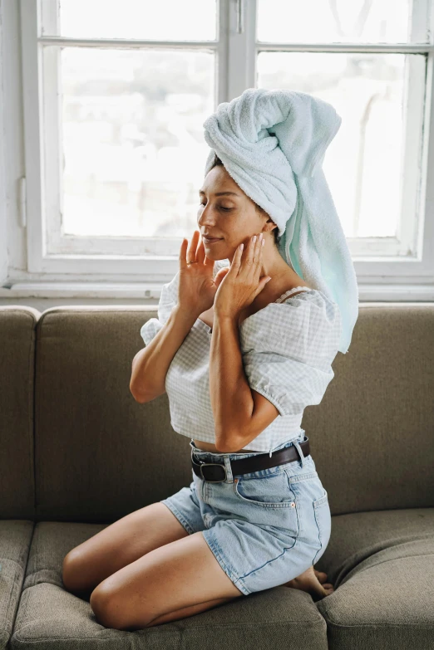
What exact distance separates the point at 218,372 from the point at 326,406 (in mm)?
608

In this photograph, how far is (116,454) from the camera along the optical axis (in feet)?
6.22

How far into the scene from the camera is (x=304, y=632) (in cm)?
136

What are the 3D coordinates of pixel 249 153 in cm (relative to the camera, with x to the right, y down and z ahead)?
(7, -37, 145)

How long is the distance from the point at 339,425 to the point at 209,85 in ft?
4.21

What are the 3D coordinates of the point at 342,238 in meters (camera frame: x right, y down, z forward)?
(0.29, -0.20, 1.53)

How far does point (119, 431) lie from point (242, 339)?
60cm

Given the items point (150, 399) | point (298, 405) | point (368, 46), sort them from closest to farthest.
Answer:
1. point (298, 405)
2. point (150, 399)
3. point (368, 46)

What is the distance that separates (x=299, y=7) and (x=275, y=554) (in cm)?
185

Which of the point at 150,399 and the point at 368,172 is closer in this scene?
the point at 150,399

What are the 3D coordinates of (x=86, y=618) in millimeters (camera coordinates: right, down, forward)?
(-278, 624, 1415)

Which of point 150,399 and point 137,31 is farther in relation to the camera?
point 137,31

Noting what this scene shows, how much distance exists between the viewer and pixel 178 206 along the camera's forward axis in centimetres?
247

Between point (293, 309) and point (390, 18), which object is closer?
point (293, 309)

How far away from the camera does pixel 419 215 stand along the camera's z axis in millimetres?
2439

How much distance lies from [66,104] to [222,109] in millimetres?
1071

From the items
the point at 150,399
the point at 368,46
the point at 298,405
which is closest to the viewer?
the point at 298,405

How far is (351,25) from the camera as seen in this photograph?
236 centimetres

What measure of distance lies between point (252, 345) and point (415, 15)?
1.57 meters

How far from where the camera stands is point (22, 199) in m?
2.31

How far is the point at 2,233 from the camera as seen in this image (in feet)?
7.48

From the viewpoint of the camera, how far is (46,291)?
2.30 m

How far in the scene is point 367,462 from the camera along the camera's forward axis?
6.36ft
